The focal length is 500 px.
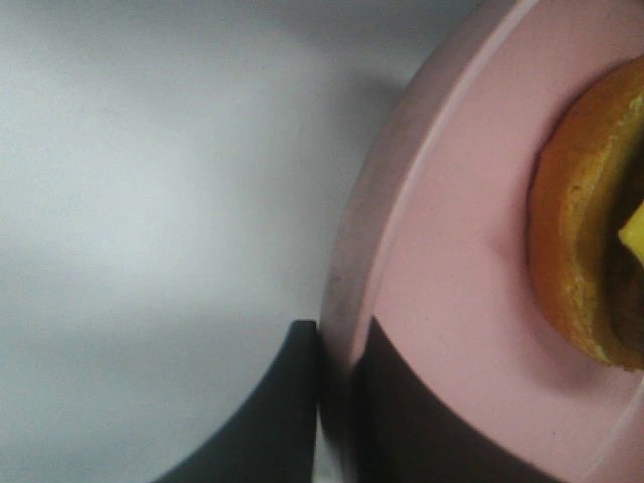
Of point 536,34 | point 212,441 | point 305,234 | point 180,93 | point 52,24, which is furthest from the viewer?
point 305,234

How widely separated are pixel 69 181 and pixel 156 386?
0.290 ft

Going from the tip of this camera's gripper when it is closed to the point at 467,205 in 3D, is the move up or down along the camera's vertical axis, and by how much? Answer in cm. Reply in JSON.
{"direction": "up", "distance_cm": 3.6}

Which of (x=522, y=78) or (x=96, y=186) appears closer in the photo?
(x=522, y=78)

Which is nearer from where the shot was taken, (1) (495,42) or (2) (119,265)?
(1) (495,42)

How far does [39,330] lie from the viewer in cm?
17.7

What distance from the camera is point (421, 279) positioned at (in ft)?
0.431

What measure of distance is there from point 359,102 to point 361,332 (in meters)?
0.169

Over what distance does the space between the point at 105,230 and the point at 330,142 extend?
0.347 feet

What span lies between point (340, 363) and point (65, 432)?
0.470 ft

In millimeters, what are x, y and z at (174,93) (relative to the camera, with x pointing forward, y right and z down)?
(191, -56, -49)

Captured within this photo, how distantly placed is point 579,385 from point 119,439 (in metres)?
0.171

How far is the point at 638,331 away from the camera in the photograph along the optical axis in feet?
0.469

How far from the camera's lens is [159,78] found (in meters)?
0.187

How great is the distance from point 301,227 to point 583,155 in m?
0.126

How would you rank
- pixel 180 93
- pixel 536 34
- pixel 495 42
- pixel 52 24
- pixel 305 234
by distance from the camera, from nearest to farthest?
1. pixel 495 42
2. pixel 536 34
3. pixel 52 24
4. pixel 180 93
5. pixel 305 234

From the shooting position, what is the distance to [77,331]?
0.603 ft

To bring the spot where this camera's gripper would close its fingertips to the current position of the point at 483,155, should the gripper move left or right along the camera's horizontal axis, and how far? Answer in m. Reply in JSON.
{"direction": "right", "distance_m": 0.042}

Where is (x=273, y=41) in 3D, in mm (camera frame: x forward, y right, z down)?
(210, -20, -75)

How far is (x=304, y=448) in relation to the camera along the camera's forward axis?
2.62 inches

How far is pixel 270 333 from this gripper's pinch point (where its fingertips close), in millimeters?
115

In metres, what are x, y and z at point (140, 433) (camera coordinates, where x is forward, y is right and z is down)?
(0.205, -0.073, 0.085)

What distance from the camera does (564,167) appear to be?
0.139m

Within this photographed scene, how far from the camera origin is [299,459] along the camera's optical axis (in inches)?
2.48

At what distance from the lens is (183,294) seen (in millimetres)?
204

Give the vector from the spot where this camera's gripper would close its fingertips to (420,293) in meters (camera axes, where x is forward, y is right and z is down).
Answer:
(0.012, 0.026, -0.013)

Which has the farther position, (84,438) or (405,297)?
(84,438)
